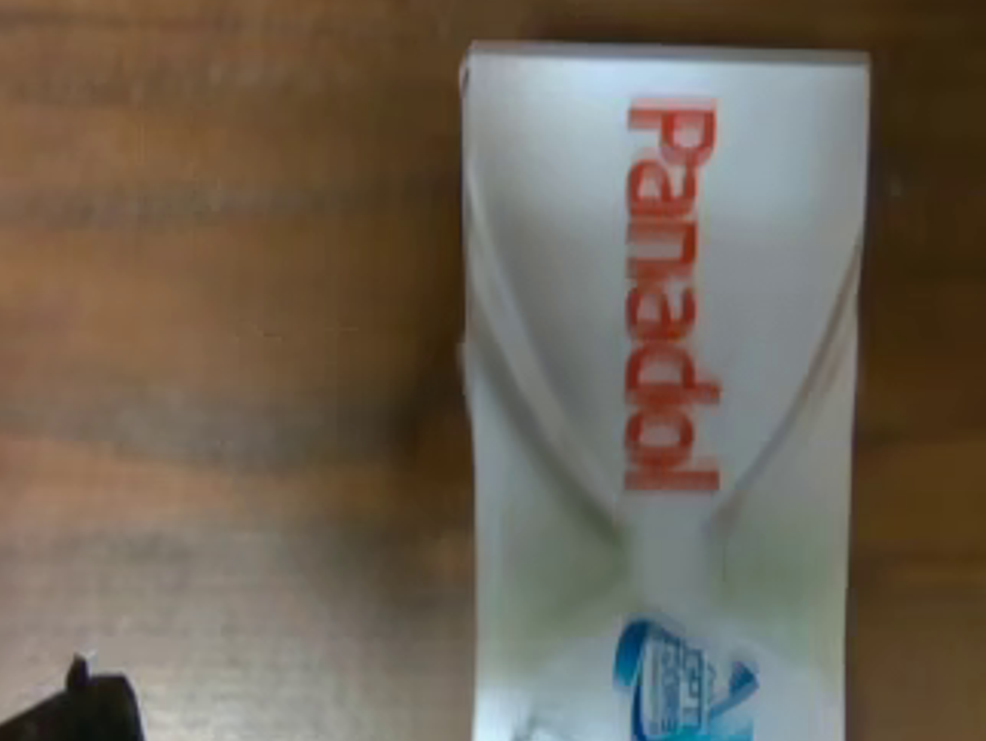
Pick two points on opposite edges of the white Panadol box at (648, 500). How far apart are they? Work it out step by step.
Actual size ≈ 4.6 cm
Edges: (479, 500), (846, 500)
Apparent size = 846 - 479 = 367 px
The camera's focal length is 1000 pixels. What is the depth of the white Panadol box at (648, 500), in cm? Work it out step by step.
Depth = focal length · actual size / apparent size = 1000 · 4.6 / 367 = 12.5 cm
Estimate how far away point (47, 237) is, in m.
0.144
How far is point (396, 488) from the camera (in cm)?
14.9
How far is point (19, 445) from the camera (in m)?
0.144
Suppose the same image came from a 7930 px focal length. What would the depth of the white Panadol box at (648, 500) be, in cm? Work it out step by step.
Depth = focal length · actual size / apparent size = 7930 · 4.6 / 367 = 99.4 cm
